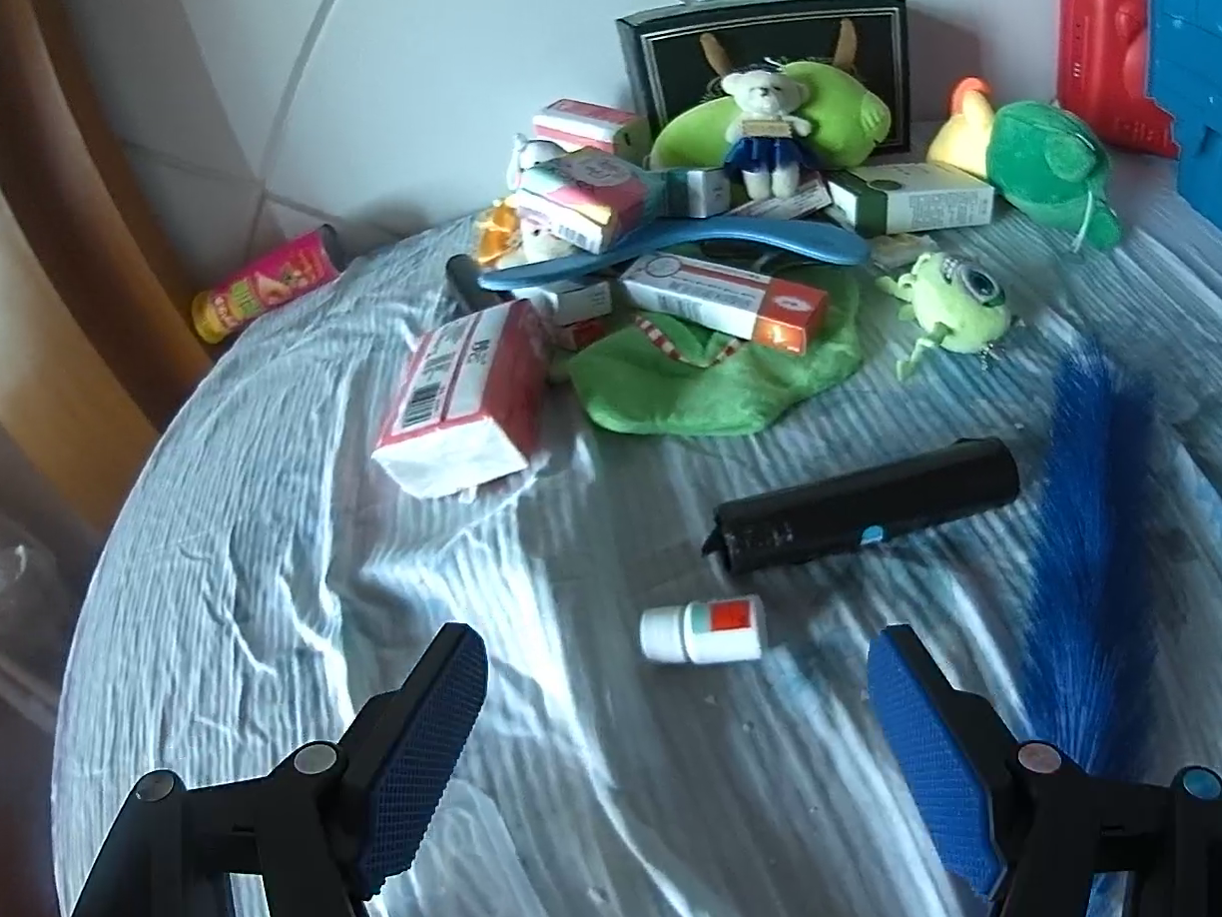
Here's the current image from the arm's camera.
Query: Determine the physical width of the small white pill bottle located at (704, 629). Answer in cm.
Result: 3 centimeters
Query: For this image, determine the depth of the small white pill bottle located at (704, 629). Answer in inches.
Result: 10 inches
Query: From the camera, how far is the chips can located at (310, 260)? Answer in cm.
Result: 58 centimeters
